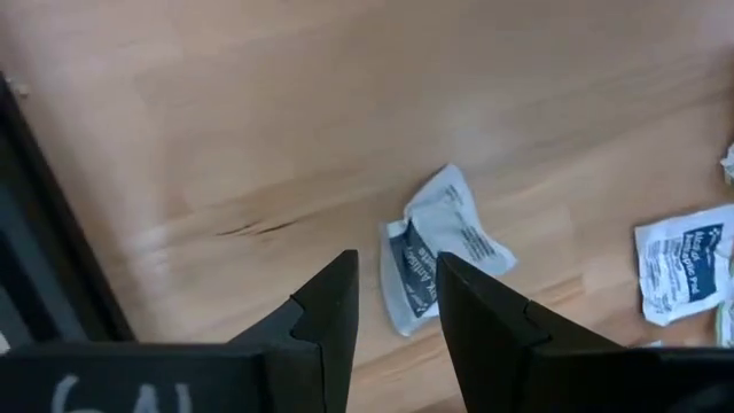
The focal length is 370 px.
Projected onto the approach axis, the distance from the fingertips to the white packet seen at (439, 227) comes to 32 mm.
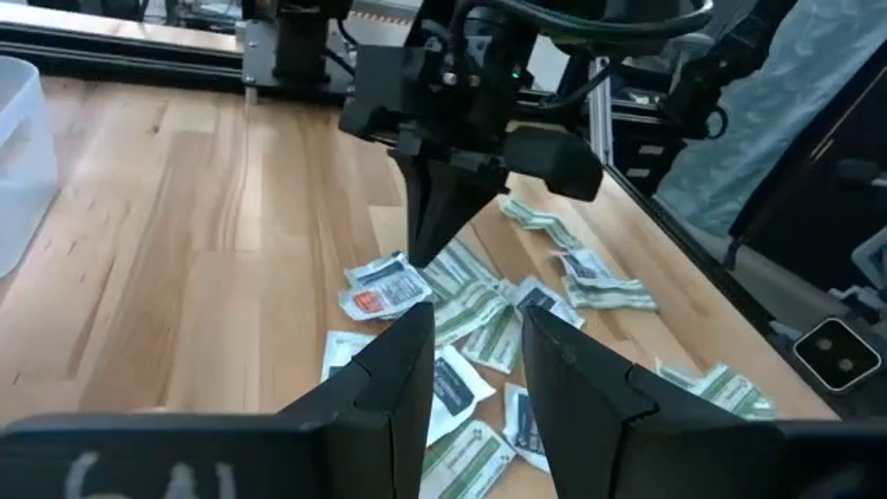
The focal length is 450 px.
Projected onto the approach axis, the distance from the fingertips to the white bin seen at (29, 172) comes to 179 mm.
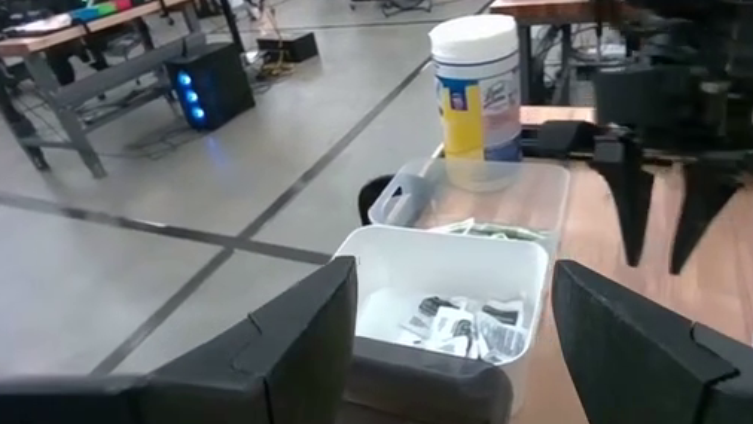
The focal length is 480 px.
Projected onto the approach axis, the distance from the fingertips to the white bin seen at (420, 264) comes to 339 mm.
